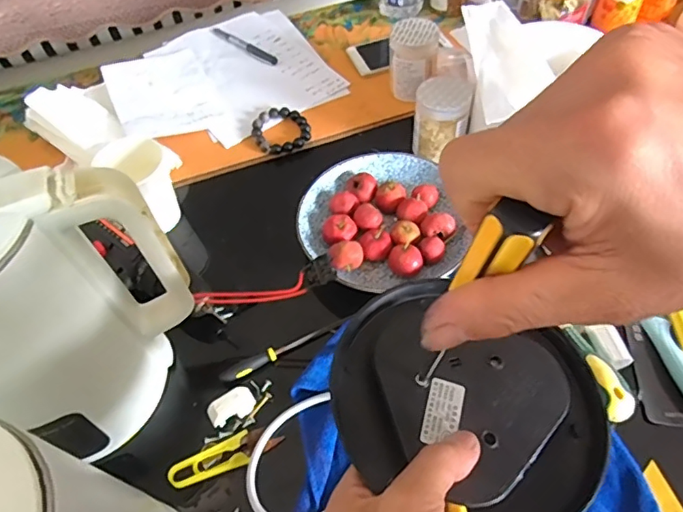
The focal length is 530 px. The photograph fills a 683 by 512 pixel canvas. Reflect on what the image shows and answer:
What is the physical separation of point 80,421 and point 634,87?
1.343ft

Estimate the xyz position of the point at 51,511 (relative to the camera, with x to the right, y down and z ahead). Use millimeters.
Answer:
(-123, 109, 224)

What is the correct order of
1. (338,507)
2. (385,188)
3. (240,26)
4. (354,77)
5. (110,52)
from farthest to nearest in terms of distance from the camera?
(110,52)
(240,26)
(354,77)
(385,188)
(338,507)

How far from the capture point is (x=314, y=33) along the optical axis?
2.518ft

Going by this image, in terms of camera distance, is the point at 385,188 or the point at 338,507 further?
the point at 385,188

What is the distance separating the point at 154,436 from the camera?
46.6cm

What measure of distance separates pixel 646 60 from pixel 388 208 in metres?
0.402

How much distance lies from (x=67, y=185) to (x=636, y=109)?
302mm

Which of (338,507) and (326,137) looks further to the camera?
(326,137)

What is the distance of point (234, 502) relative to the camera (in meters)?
0.410

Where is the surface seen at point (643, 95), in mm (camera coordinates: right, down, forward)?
(79, -42, 138)

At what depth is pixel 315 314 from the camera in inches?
21.28

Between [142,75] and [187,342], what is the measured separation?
39.2cm

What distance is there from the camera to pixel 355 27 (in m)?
0.771

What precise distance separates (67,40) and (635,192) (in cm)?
129.5

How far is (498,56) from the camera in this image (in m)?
0.515

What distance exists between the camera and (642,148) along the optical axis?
5.37 inches

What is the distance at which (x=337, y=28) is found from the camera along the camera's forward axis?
76.6 cm

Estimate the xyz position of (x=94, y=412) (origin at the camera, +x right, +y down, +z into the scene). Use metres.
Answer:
(-0.190, 0.121, 0.406)

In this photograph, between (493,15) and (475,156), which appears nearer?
(475,156)

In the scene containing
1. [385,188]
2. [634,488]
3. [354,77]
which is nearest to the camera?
[634,488]

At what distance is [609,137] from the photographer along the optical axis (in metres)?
0.137

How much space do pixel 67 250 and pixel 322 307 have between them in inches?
10.47
